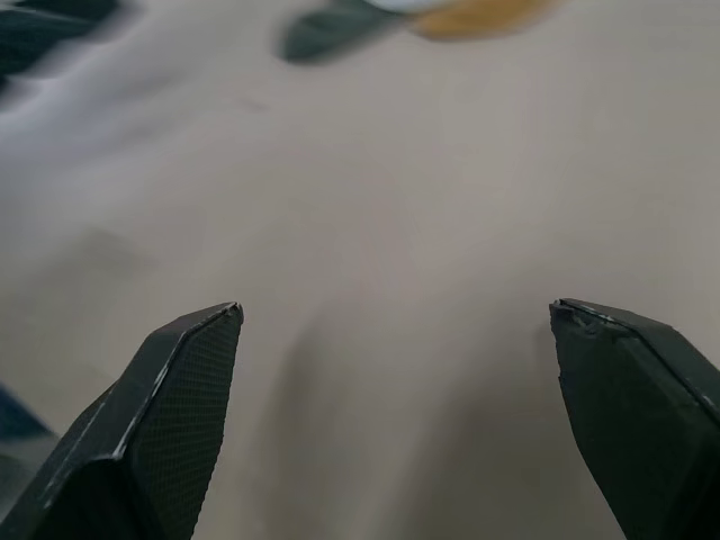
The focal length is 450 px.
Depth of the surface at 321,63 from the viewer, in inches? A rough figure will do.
10

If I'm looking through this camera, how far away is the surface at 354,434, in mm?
114

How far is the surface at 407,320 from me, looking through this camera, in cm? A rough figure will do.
13

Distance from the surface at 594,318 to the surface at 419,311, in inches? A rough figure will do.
2

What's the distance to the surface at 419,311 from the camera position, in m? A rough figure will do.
0.13

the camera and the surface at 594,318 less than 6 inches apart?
yes

